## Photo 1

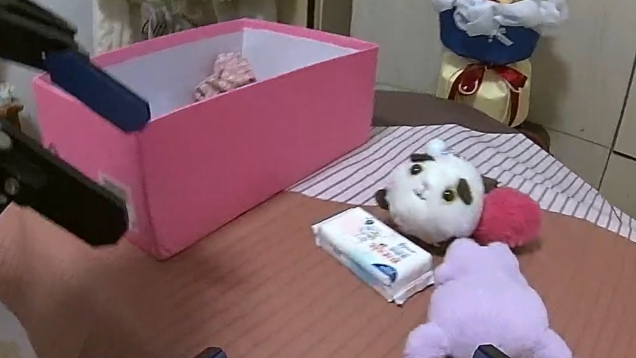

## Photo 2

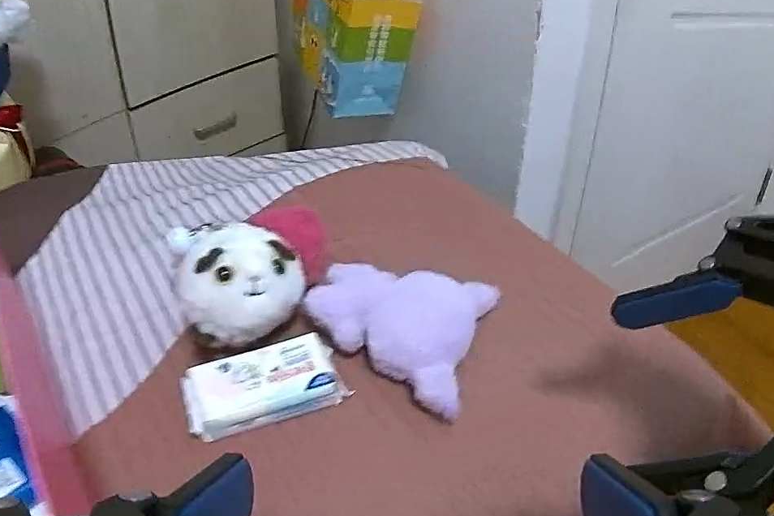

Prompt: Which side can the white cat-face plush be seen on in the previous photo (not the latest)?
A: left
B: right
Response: B

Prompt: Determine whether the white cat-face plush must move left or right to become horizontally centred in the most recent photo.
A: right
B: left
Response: A

